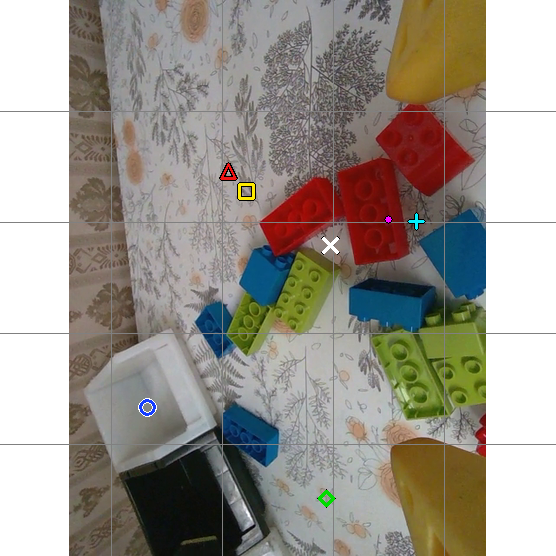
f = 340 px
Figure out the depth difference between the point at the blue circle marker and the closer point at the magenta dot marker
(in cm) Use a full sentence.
How much farther the point at the blue circle marker is than the point at the magenta dot marker from the camera: 26.6 cm.
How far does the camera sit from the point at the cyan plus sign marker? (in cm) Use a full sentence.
The camera's distance to the point at the cyan plus sign marker comes out to 22.3 cm.
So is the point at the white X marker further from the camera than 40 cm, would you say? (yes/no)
no
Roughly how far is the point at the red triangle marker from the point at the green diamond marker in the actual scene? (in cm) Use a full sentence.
The distance of the point at the red triangle marker from the point at the green diamond marker is about 32.7 cm.
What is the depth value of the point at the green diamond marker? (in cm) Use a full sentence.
The distance between the lens and the point at the green diamond marker is 32.4 cm.
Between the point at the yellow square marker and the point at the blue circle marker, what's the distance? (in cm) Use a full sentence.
The direct distance between the point at the yellow square marker and the point at the blue circle marker works out to 35.9 cm.
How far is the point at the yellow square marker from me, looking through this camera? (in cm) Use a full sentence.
The camera is separated from the point at the yellow square marker by 31.1 cm.
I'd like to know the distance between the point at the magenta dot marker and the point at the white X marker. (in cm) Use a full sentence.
The straight-line distance between the point at the magenta dot marker and the point at the white X marker is 5.7 cm.
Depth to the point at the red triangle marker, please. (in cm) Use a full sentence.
In this image, the depth of the point at the red triangle marker is roughly 32.1 cm.
